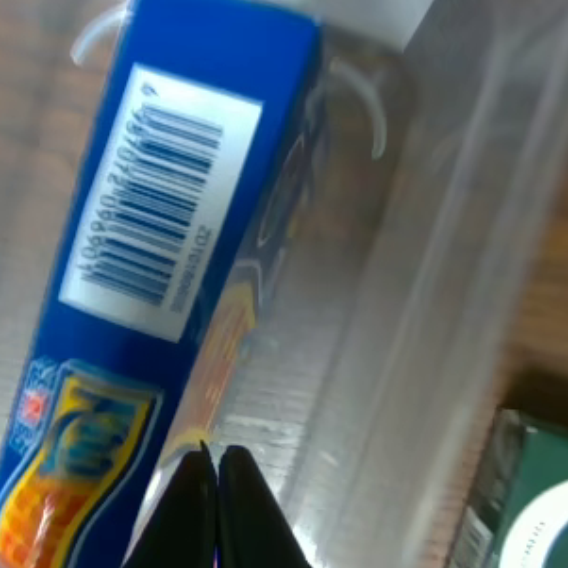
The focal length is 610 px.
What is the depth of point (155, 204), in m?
0.089
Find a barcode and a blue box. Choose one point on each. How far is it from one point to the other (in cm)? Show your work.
Barcode: pixel (172, 161), depth ≈ 8.8 cm
Blue box: pixel (210, 108), depth ≈ 8.8 cm
Gap in the image plane ≈ 0.9 cm
Depth gap = 8.8 - 8.8 = 0.0 cm
Total distance = √(gap in the image plane² + depth gap²) = √(0.9² + 0.0²) = 0.9 cm
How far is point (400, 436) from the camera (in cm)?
18.6
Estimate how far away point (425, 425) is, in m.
0.185
